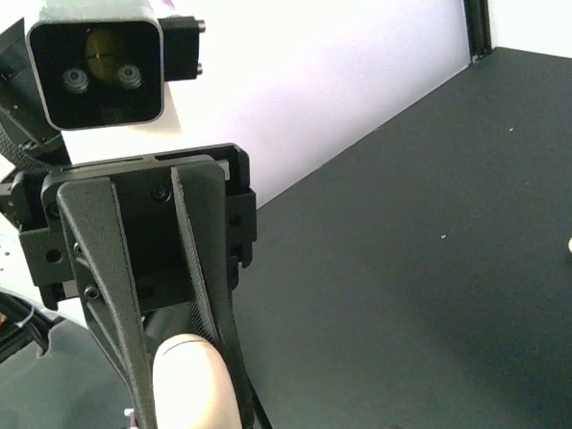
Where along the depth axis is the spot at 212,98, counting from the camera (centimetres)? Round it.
68 cm.
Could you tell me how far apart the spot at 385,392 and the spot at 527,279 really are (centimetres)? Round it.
20 cm.
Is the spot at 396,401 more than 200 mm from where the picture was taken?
Yep.
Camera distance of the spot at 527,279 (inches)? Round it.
19 in.
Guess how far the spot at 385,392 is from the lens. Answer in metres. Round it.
0.44 m.
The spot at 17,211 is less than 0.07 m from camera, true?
Nope.
